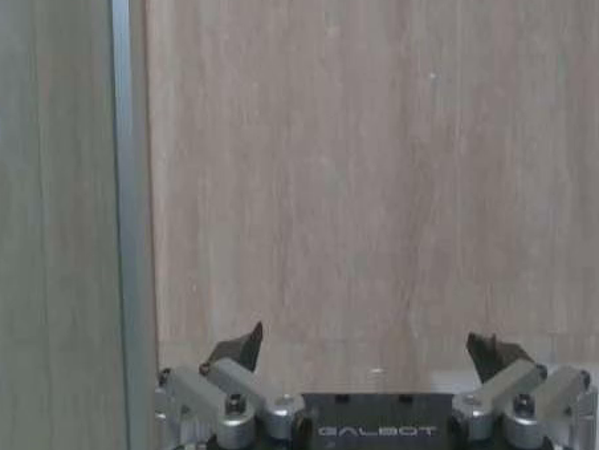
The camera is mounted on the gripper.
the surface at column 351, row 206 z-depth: 60 cm
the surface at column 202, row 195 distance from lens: 62 cm
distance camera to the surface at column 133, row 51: 61 cm
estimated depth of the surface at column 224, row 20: 62 cm
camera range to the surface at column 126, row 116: 60 cm
